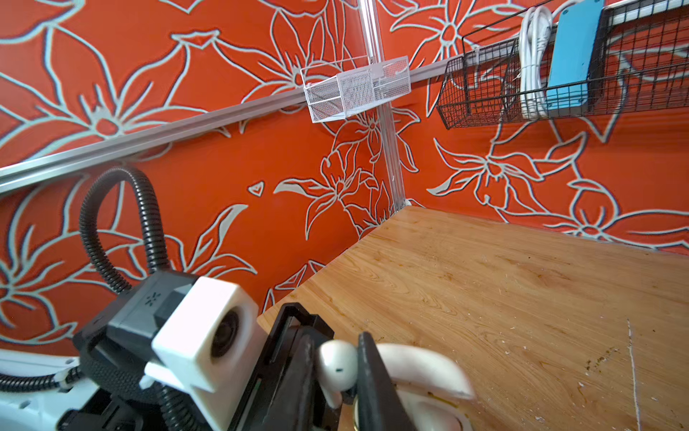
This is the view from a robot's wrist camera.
Q: From where this photo was taken, how far away is the spot at column 319, row 101?
A: Estimated at 22.8 inches.
Q: From where this photo was taken, how far away is the spot at column 273, row 372?
A: Estimated at 5.5 inches.
Q: From where this photo was taken, how far away is the spot at column 456, row 241?
A: Estimated at 24.6 inches.
Q: From where this photo was taken, how far away is the spot at column 420, row 160?
A: Estimated at 31.6 inches.
Q: From where this photo was taken, how far away is the spot at column 230, row 262?
A: Estimated at 23.0 inches.
